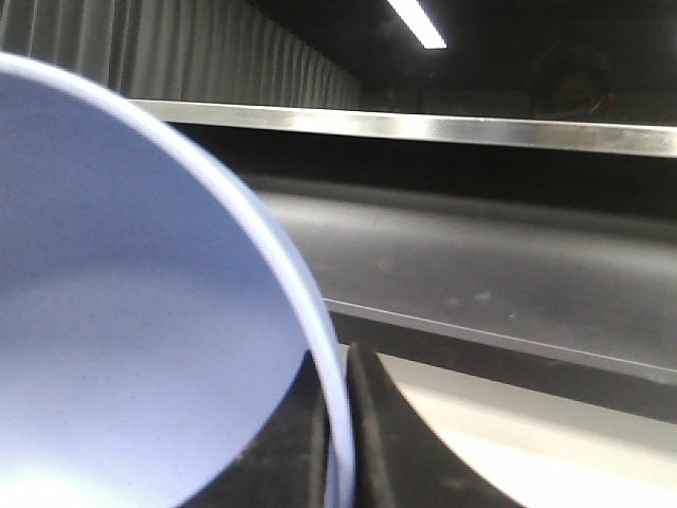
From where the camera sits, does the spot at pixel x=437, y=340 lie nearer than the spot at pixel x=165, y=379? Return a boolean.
false

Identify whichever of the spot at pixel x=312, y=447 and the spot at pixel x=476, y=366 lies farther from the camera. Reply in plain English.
The farther one is the spot at pixel x=476, y=366.

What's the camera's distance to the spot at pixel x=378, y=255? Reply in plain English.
I'd say 0.329 m.

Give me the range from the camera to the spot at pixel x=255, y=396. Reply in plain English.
Close to 0.140 m.

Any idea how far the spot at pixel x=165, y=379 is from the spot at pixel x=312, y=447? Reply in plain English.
They're about 0.086 m apart.

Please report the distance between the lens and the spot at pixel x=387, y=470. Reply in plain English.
Maybe 0.069 m.

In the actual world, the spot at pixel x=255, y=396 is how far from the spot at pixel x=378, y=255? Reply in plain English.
~0.198 m

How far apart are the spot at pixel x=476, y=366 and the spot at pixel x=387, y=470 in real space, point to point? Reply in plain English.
Straight line: 0.221 m.

